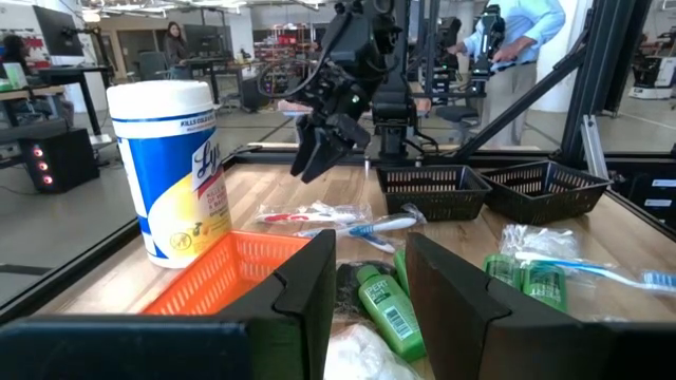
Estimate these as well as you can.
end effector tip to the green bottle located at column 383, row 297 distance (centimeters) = 22.1
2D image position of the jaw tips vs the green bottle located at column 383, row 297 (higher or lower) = higher
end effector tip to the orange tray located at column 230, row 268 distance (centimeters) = 30.2
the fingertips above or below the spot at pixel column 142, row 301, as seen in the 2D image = above
